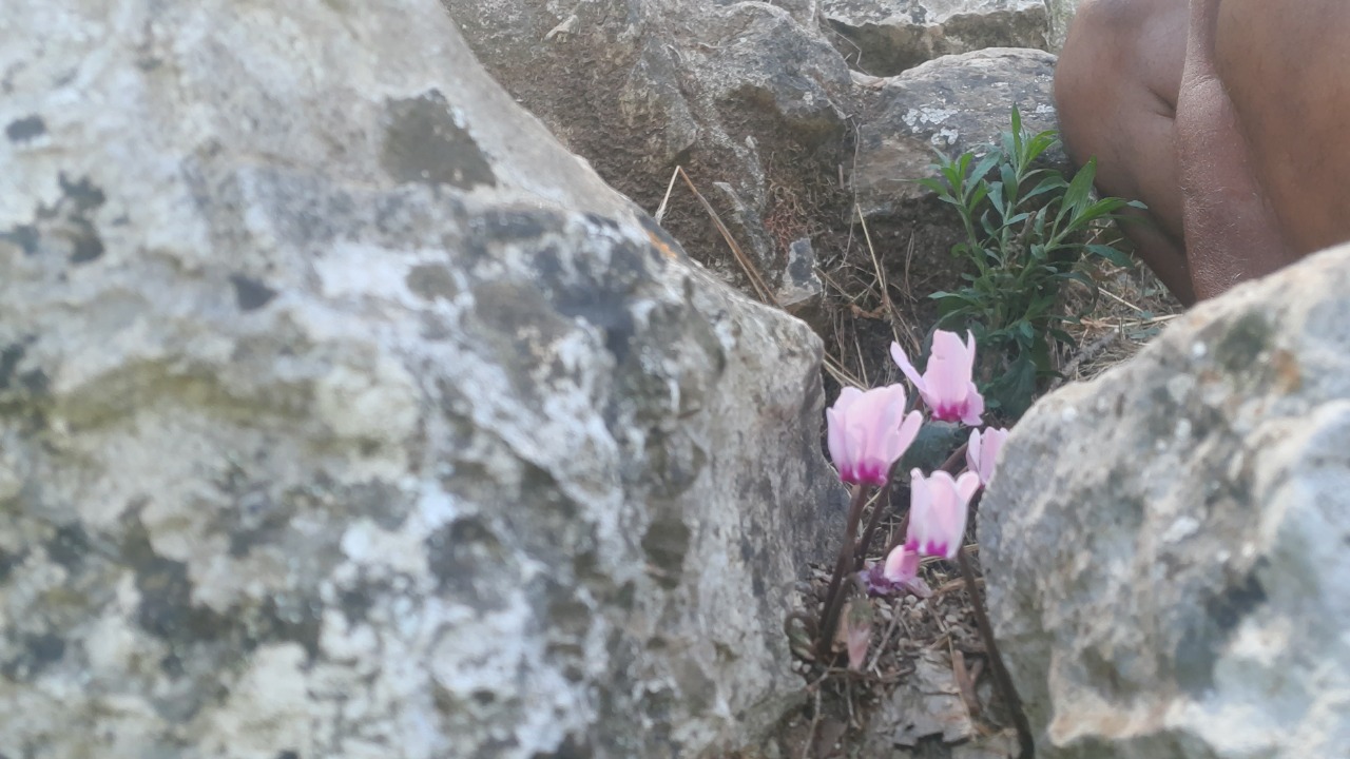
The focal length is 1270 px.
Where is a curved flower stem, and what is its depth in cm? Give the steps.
Pixel: (839, 576)
Endpoints: (821, 658), (862, 485)
Span in pixels = √((862 - 821)² + (658 - 485)²) = 178 px
Physical span ≈ 5.1 cm
Depth = focal length · physical span / span in pixels = 1270 · 5.1 / 178 = 36.4 cm
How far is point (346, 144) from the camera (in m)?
0.31
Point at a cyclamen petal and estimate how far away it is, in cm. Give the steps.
Pixel: (869, 432)
Endpoints: (848, 481), (891, 385)
Span in pixels = √((891 - 848)² + (481 - 385)²) = 105 px
Physical span ≈ 3.0 cm
Depth = focal length · physical span / span in pixels = 1270 · 3.0 / 105 = 36.3 cm
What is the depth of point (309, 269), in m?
0.29
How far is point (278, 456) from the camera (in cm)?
28.4
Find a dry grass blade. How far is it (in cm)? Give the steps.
Pixel: (879, 273)
Endpoints: (854, 202), (900, 341)
Span in pixels = √((900 - 854)² + (341 - 202)²) = 146 px
Physical span ≈ 7.1 cm
Depth = focal length · physical span / span in pixels = 1270 · 7.1 / 146 = 61.8 cm
